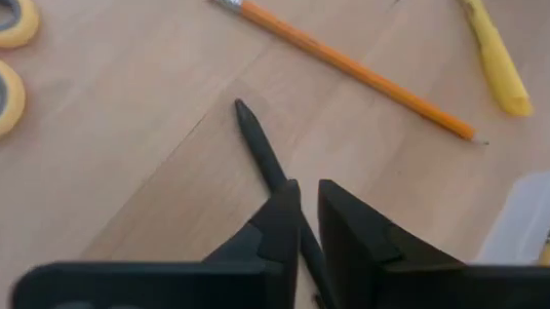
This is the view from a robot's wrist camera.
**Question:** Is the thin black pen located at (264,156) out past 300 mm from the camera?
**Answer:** no

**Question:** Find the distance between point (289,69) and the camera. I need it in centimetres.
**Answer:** 17.9 cm

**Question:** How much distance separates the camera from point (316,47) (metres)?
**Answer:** 0.182 m

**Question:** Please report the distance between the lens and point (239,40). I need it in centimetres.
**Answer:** 17.4 cm

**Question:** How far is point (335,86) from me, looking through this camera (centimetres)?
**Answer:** 18.6 cm

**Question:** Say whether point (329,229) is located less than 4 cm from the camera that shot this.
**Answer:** no

